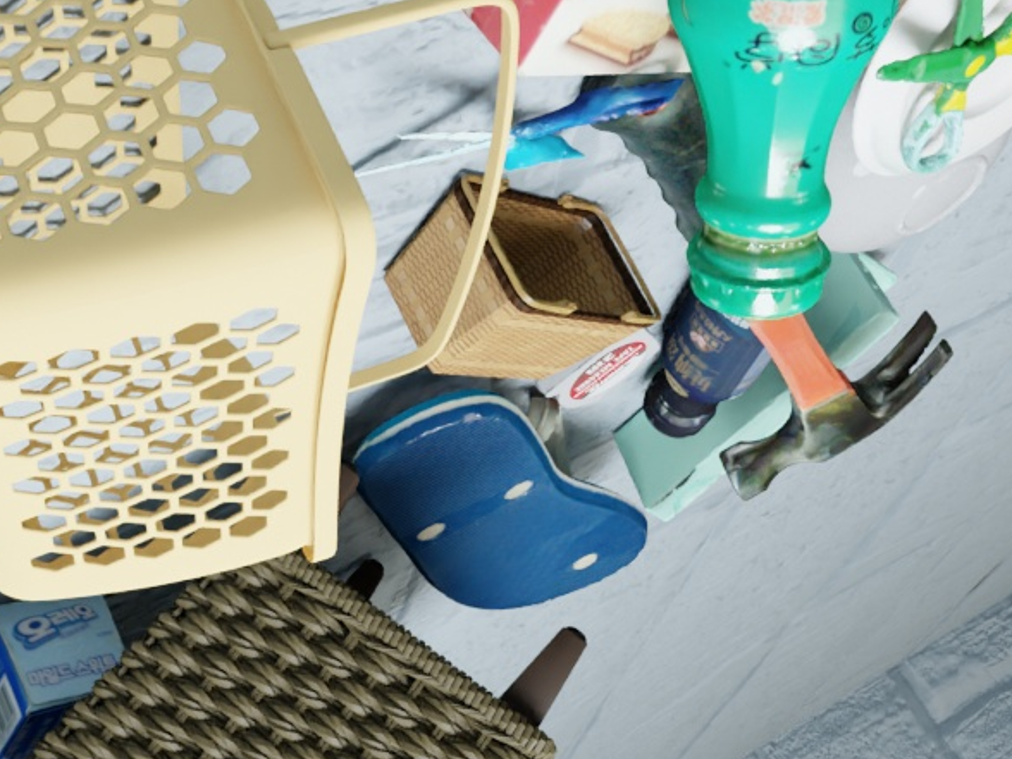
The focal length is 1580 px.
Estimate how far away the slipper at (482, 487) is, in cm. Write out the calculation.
Opposite edges: (387, 420), (585, 588)
Real size across the line of sight ≈ 13.8 cm
Apparent size = √((585 - 387)² + (588 - 420)²) = 260 px
Depth = focal length · real size / apparent size = 1580 · 13.8 / 260 = 83.9 cm
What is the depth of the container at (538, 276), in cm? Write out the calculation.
Opposite edges: (406, 323), (610, 218)
Real size across the line of sight ≈ 9.5 cm
Apparent size = √((610 - 406)² + (323 - 218)²) = 229 px
Depth = focal length · real size / apparent size = 1580 · 9.5 / 229 = 65.5 cm
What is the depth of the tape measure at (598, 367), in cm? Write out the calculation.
Opposite edges: (539, 391), (660, 327)
Real size across the line of sight ≈ 7.0 cm
Apparent size = √((660 - 539)² + (391 - 327)²) = 137 px
Depth = focal length · real size / apparent size = 1580 · 7.0 / 137 = 80.7 cm
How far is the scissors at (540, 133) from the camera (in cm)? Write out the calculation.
Opposite edges: (356, 174), (678, 92)
Real size across the line of sight ≈ 11.8 cm
Apparent size = √((678 - 356)² + (174 - 92)²) = 332 px
Depth = focal length · real size / apparent size = 1580 · 11.8 / 332 = 56.2 cm
